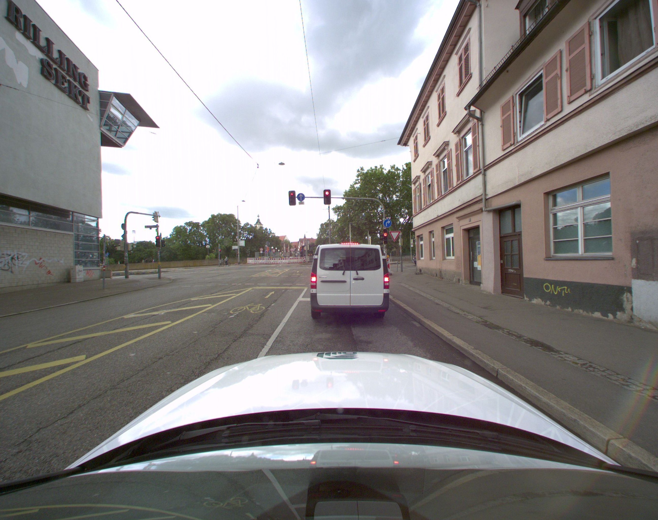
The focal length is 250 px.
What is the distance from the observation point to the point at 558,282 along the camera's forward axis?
6.45 meters

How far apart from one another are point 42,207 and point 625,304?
84.5 feet

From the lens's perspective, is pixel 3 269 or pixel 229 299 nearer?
pixel 229 299

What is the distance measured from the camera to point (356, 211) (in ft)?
135

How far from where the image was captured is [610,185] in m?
5.17

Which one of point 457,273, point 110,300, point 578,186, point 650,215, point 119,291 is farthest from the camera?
point 119,291

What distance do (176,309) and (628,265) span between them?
11022mm

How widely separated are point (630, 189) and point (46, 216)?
25570 mm

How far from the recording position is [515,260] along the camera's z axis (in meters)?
8.42

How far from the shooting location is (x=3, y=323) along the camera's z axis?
6472 millimetres

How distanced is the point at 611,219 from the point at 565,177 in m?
1.54

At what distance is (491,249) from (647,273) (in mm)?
4581

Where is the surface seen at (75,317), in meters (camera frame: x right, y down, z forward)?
(-7.34, 1.64, 7.00)

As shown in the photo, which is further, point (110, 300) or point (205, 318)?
point (110, 300)

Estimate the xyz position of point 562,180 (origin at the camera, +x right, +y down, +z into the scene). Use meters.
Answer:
(5.82, -1.97, 6.27)

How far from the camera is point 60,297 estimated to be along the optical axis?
36.6 ft

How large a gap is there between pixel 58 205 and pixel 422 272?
2323cm

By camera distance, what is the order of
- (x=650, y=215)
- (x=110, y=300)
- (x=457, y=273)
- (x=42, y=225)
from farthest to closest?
(x=42, y=225)
(x=457, y=273)
(x=110, y=300)
(x=650, y=215)

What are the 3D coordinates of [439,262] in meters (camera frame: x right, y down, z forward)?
(6.20, 0.25, 14.41)

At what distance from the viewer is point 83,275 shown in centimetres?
1721

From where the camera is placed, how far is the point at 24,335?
5242 mm

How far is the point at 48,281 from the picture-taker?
1499cm

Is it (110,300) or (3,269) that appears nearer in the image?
(110,300)
